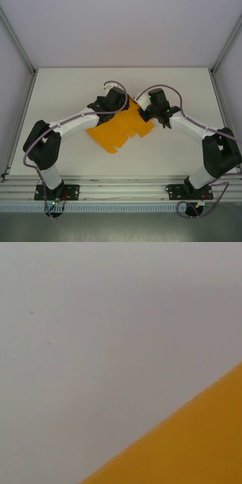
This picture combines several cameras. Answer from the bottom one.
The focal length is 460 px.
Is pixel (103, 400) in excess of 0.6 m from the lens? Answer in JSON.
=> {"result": false}
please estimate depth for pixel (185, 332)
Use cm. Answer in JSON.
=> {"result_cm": 28}
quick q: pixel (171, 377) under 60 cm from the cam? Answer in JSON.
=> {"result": true}
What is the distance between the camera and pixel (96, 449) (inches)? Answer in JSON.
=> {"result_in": 10}
